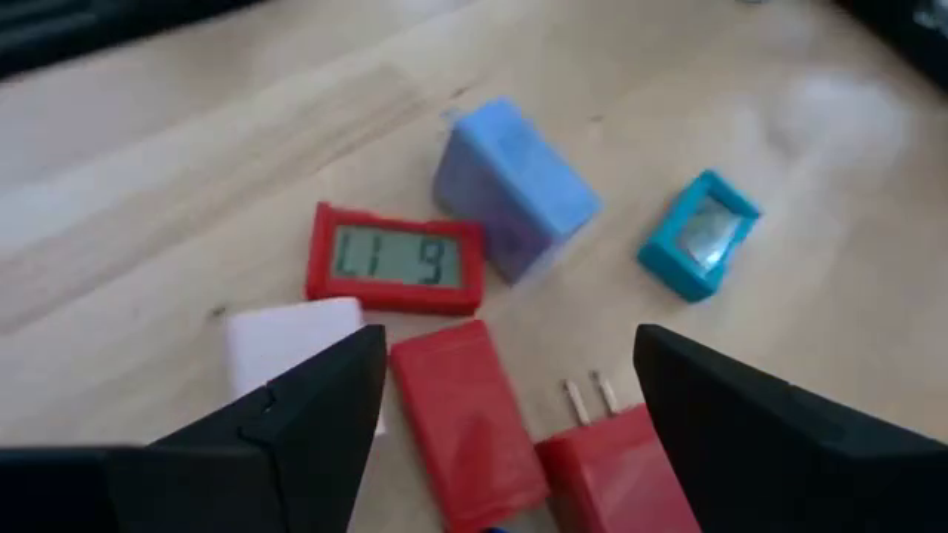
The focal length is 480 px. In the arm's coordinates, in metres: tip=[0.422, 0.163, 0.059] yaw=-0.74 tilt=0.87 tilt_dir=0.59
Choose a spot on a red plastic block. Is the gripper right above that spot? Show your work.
Red plastic block: pixel (467, 407)
Where the gripper would land: (461, 396)
Gap right in the picture ≈ 0.002 m
Gap up in the picture ≈ -0.004 m
Picture right, in the arm's axes = (cos(yaw), sin(yaw)) = (cos(-0.74), sin(-0.74)) = (0.738, -0.674)
Picture up, in the arm's axes = (-sin(yaw), cos(yaw)) = (0.674, 0.738)
Move = gap right × picture right + gap up × picture up = 0.002 × (0.738, -0.674) + (-0.004) × (0.674, 0.738) = (-0.001, -0.004) m
Target = tip + move = (0.422, 0.163) + (-0.001, -0.004) = (0.421, 0.159) m
Length of the move = √((-0.001)² + (-0.004)²) = 0.004 m
Lined up (within 0.02 m)? 0.004 < 0.02, so yes
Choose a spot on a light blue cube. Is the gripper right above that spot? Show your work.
Light blue cube: pixel (514, 187)
Where the gripper would land: (461, 396)
Gap right in the picture ≈ 0.011 m
Gap up in the picture ≈ 0.064 m
Picture right, in the arm's axes = (cos(yaw), sin(yaw)) = (cos(-0.74), sin(-0.74)) = (0.738, -0.674)
Picture up, in the arm's axes = (-sin(yaw), cos(yaw)) = (0.674, 0.738)
Move = gap right × picture right + gap up × picture up = 0.011 × (0.738, -0.674) + 0.064 × (0.674, 0.738) = (0.051, 0.040) m
Target = tip + move = (0.422, 0.163) + (0.051, 0.040) = (0.473, 0.203) m
Length of the move = √(0.051² + 0.040²) = 0.065 m
Lined up (within 0.02 m)? 0.065 ≥ 0.02, so no
